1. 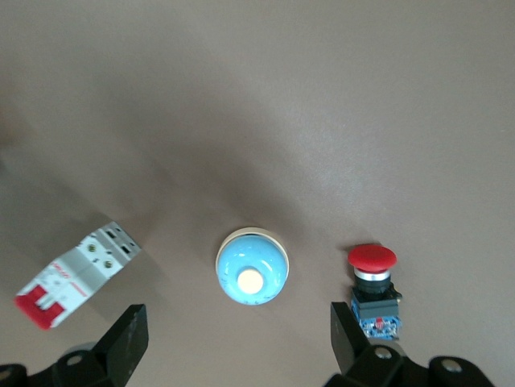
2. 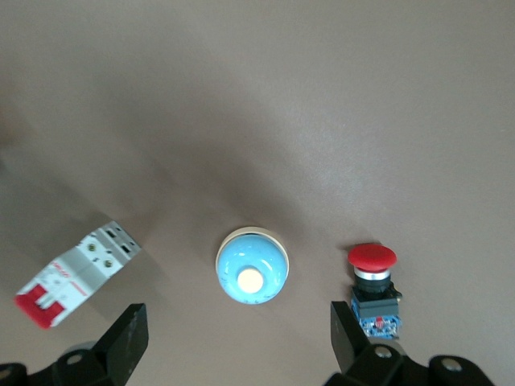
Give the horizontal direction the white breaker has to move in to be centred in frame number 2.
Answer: right
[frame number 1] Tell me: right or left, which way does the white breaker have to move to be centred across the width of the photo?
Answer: right
